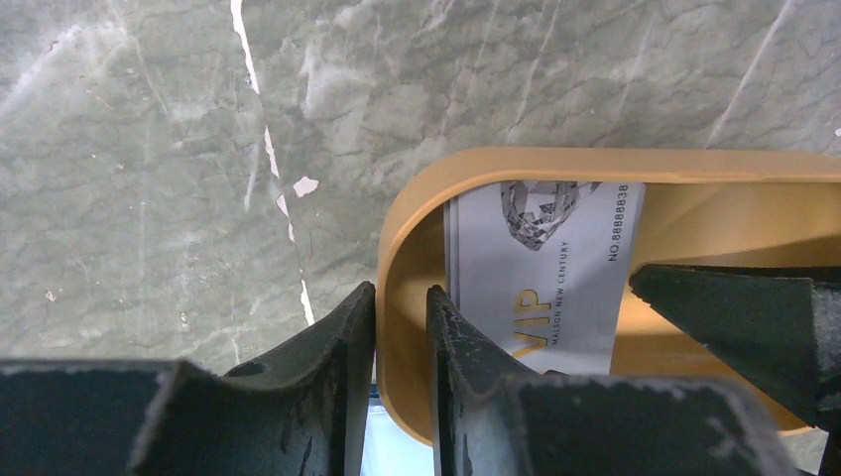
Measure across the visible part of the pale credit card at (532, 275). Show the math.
Physical size ≈ 5.7 cm
Endpoints: (447, 274), (625, 278)
Size in pixels = √((625 - 447)² + (278 - 274)²) = 178 px
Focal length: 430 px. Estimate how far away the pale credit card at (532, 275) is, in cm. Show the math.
Distance = focal length · physical size / size in pixels = 430 · 5.7 / 178 = 13.8 cm
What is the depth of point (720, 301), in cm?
14.5
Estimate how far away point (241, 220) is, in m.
0.154
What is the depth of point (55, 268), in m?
0.154
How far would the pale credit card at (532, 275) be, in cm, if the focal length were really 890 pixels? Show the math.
Distance = focal length · physical size / size in pixels = 890 · 5.7 / 178 = 28.5 cm
